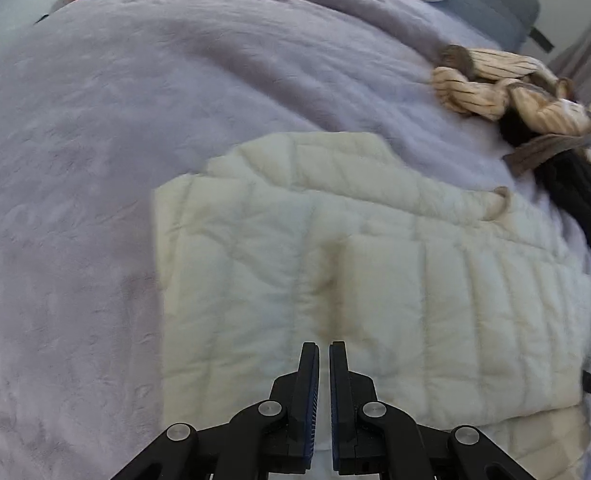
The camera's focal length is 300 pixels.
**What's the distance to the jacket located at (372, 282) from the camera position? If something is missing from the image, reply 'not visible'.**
about 17.2 cm

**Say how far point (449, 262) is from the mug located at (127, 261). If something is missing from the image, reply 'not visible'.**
not visible

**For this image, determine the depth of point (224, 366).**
about 13.5 cm

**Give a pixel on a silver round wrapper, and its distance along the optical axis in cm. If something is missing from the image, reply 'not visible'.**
not visible

